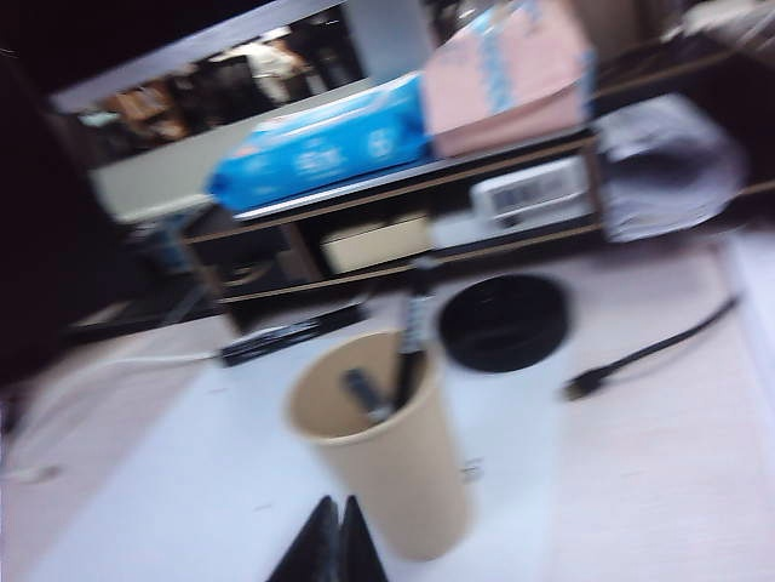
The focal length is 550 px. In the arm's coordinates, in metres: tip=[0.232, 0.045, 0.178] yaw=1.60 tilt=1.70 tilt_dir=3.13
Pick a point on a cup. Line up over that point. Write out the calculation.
Cup: pixel (400, 466)
Where the gripper would land: below the picture
Gap right in the picture ≈ -0.018 m
Gap up in the picture ≈ 0.101 m
Picture right, in the arm's axes = (cos(yaw), sin(yaw)) = (cos(1.60), sin(1.60)) = (-0.029, 1.000)
Picture up, in the arm's axes = (-sin(yaw), cos(yaw)) = (-1.000, -0.029)
Move = gap right × picture right + gap up × picture up = -0.018 × (-0.029, 1.000) + 0.101 × (-1.000, -0.029) = (-0.100, -0.021) m
Goal = tip + move = (0.232, 0.045) + (-0.100, -0.021) = (0.132, 0.024) m
Length of the move = √((-0.100)² + (-0.021)²) = 0.102 m
Lined up before the move (within 0.02 m)? 0.102 ≥ 0.02, so no
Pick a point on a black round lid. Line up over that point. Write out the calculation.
Black round lid: pixel (504, 321)
Where the gripper would land: below the picture
Gap right in the picture ≈ 0.042 m
Gap up in the picture ≈ 0.290 m
Picture right, in the arm's axes = (cos(yaw), sin(yaw)) = (cos(1.60), sin(1.60)) = (-0.029, 1.000)
Picture up, in the arm's axes = (-sin(yaw), cos(yaw)) = (-1.000, -0.029)
Move = gap right × picture right + gap up × picture up = 0.042 × (-0.029, 1.000) + 0.290 × (-1.000, -0.029) = (-0.291, 0.034) m
Goal = tip + move = (0.232, 0.045) + (-0.291, 0.034) = (-0.059, 0.079) m
Length of the move = √((-0.291)² + 0.034²) = 0.293 m
Lined up before the move (within 0.02 m)? 0.293 ≥ 0.02, so no
